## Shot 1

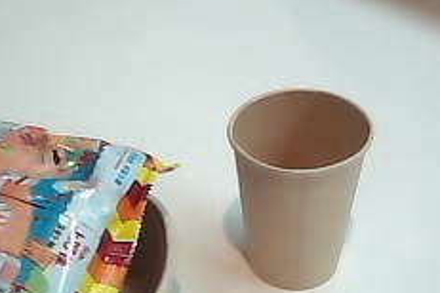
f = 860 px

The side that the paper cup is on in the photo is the right.
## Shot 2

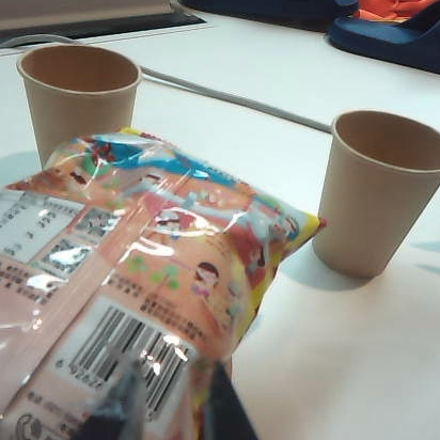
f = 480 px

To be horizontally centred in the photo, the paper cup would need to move left.
